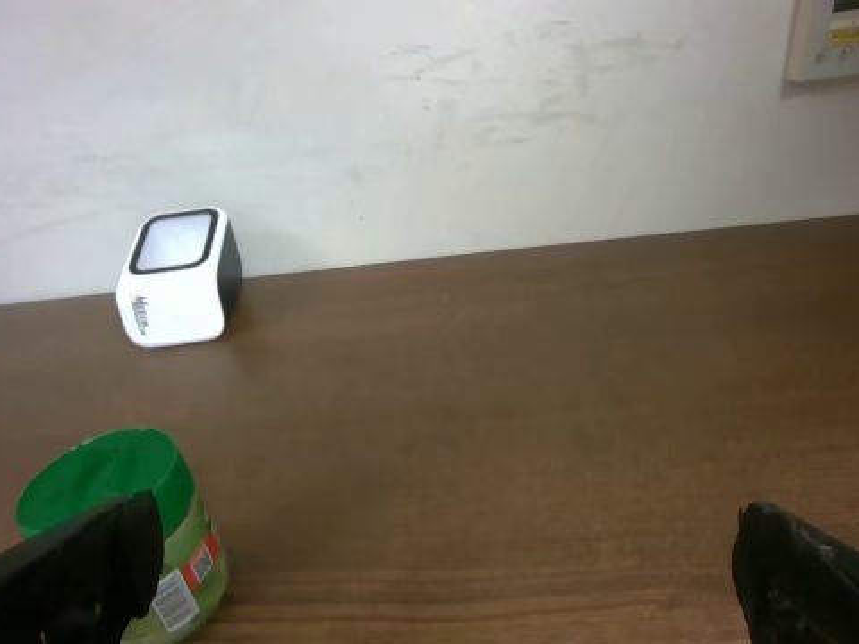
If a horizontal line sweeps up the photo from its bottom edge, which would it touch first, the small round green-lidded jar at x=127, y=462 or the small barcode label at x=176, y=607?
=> The small barcode label.
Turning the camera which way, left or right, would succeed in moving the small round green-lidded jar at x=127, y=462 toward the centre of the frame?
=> Left.
